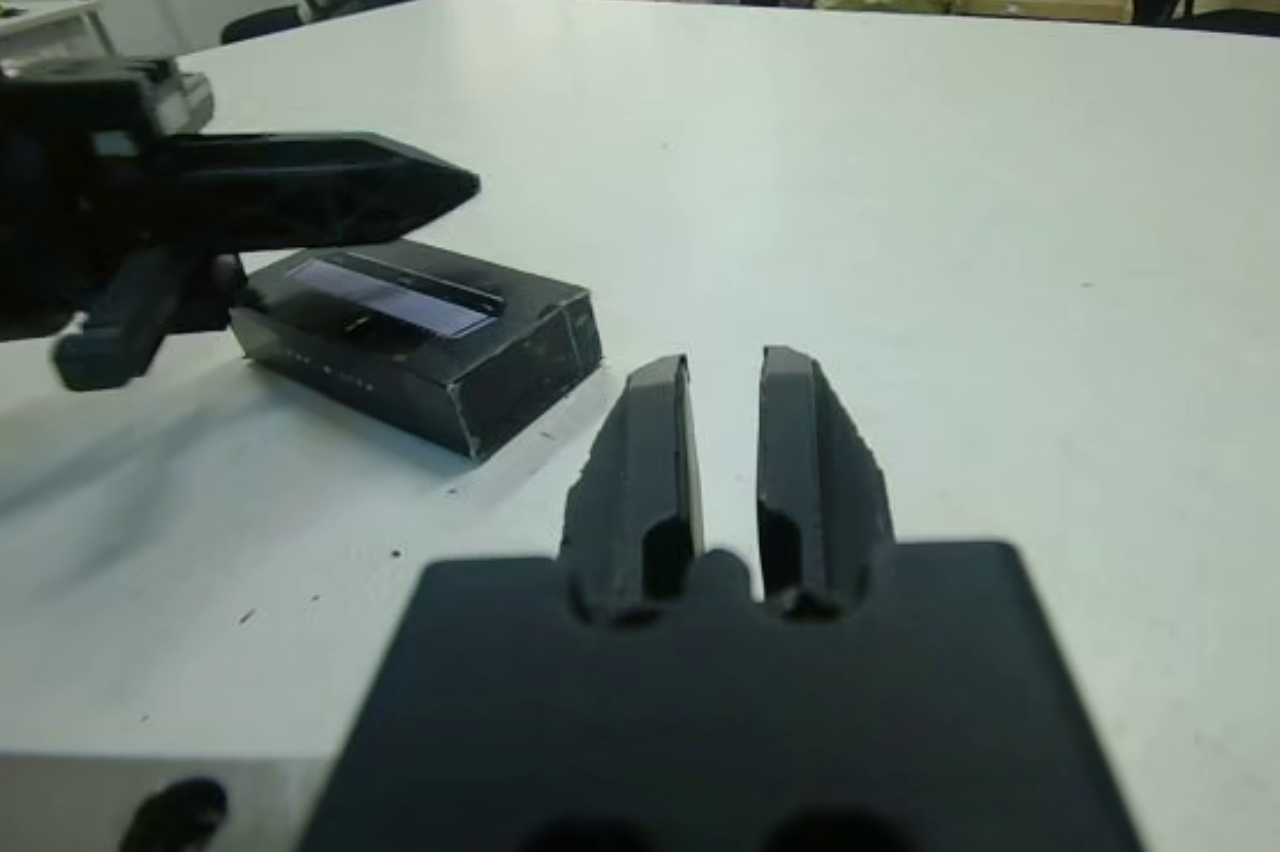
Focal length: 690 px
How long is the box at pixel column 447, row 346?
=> It comes to about 4.4 inches.
